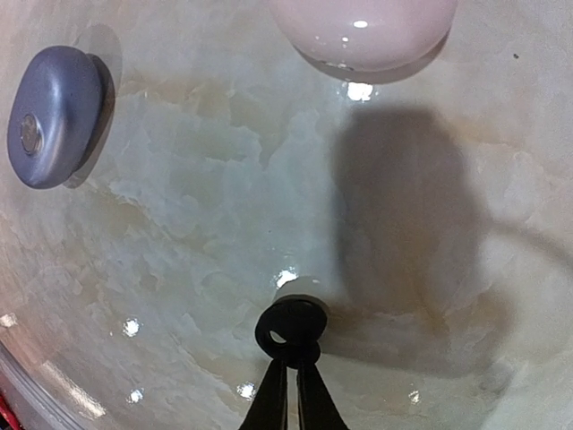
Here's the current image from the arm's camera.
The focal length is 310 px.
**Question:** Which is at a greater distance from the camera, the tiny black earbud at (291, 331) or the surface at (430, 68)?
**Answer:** Farther: the tiny black earbud at (291, 331)

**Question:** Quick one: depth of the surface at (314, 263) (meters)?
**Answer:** About 0.096 meters from the camera.

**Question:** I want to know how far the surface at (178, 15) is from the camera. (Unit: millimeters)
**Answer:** Approximately 87 millimeters.

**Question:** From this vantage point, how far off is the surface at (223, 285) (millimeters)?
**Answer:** Approximately 108 millimeters.

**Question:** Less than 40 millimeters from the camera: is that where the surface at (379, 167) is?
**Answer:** No

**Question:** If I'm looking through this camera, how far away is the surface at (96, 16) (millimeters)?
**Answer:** About 96 millimeters.

